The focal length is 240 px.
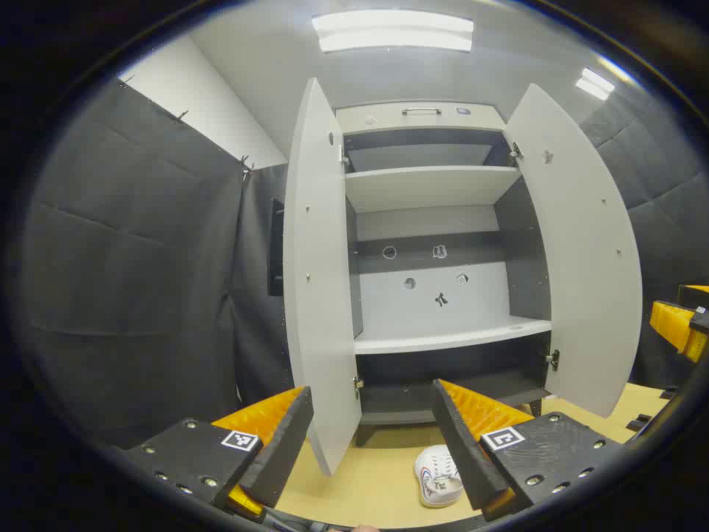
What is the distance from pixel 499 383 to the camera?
1.638ft

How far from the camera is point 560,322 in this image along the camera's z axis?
377 millimetres

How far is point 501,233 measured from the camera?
683 mm

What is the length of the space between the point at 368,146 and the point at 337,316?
2.178 ft

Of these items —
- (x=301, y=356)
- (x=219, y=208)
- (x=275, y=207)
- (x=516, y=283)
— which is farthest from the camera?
(x=219, y=208)

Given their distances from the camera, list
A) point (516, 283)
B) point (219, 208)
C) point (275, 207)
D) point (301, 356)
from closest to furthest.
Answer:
point (301, 356)
point (275, 207)
point (516, 283)
point (219, 208)

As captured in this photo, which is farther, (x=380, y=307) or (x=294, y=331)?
(x=380, y=307)

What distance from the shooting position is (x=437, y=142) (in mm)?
666

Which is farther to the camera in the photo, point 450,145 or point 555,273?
point 450,145

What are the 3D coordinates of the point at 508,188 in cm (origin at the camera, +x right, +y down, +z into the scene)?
(47.6, -27.8, 58.6)

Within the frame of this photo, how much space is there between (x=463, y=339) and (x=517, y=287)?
1.056 feet

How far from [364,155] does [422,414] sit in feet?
3.076

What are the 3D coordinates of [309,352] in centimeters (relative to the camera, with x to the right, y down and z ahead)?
(-5.4, 11.6, 26.1)

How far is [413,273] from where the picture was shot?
0.758m

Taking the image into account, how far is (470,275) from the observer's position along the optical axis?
69.7 cm

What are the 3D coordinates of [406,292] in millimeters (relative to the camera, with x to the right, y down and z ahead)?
(170, 97, 754)

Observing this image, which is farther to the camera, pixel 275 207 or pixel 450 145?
pixel 450 145

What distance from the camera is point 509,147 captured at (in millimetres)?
513

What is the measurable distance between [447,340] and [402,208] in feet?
1.790

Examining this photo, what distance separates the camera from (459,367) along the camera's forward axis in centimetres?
65.1

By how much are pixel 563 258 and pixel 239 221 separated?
51.35 inches

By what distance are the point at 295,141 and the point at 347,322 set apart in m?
0.388

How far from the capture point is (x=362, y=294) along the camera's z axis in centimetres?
79.2
